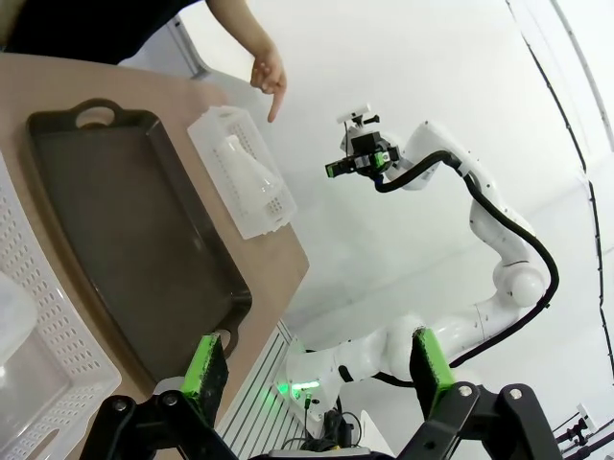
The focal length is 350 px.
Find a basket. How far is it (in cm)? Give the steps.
Pixel: (209, 131)
Edge pixels: (211, 108), (274, 230)
Apparent size = sqrt((274 - 211)**2 + (230 - 108)**2) = 137 px
Physical size ~ 27.9 cm
Depth = focal length * physical size / apparent size = 350 * 27.9 / 137 = 71.3 cm
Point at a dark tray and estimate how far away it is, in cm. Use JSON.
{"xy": [156, 263], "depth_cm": 45.5}
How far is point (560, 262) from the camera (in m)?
1.40
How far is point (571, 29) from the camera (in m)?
1.02
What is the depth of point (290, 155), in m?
1.51
